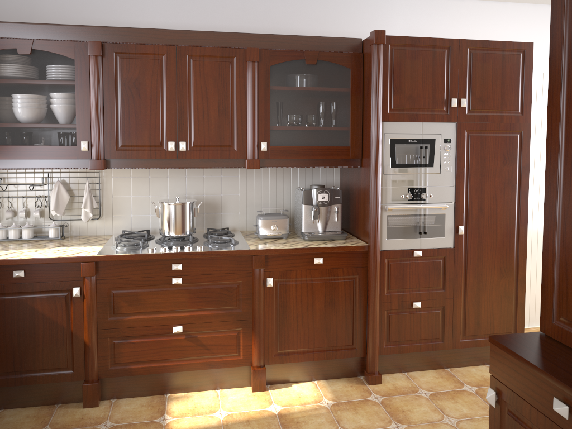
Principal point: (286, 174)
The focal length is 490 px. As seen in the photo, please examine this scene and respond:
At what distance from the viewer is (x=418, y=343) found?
3017mm

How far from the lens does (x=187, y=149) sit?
2790mm

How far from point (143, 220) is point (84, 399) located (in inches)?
42.7

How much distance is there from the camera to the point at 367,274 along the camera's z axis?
115 inches

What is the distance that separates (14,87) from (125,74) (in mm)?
566

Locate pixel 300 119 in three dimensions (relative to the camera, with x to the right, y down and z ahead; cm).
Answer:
(8, -33, 291)

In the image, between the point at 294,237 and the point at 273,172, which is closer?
the point at 294,237

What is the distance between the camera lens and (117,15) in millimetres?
3108

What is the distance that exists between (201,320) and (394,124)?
157 cm

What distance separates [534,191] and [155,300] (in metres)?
2.87

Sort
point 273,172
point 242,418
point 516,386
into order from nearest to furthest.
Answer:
point 516,386, point 242,418, point 273,172

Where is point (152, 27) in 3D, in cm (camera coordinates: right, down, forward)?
(-85, -94, 315)

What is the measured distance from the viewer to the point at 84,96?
105 inches

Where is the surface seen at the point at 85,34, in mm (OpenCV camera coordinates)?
(-1081, -759, 2666)

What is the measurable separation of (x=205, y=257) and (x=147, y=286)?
35 cm

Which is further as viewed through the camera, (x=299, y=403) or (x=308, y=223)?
(x=308, y=223)

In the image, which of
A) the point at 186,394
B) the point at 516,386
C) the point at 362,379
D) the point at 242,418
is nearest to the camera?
the point at 516,386

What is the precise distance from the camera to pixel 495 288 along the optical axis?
3090mm

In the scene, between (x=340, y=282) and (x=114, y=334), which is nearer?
(x=114, y=334)

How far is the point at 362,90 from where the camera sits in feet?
9.73

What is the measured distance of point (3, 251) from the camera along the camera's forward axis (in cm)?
268

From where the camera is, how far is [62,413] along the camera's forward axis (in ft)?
8.39

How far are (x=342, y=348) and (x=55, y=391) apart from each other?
1.60 meters
